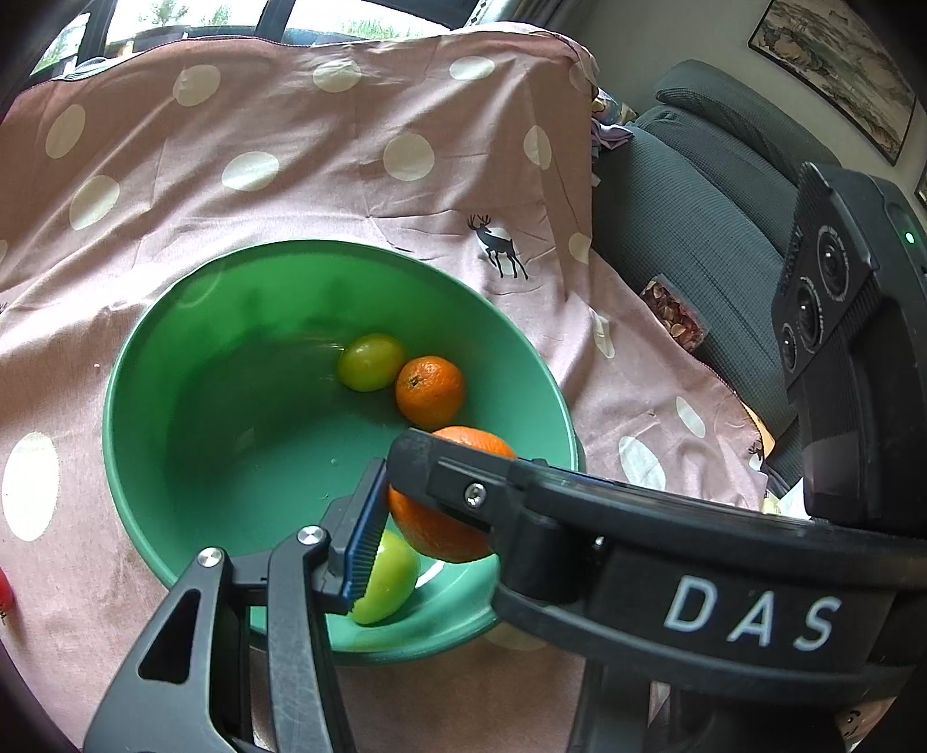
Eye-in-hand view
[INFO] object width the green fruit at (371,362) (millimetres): 35
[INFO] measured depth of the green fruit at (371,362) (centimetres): 20
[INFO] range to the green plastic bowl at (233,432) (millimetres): 159
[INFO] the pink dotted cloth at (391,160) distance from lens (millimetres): 372
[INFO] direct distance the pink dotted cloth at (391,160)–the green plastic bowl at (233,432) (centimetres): 37
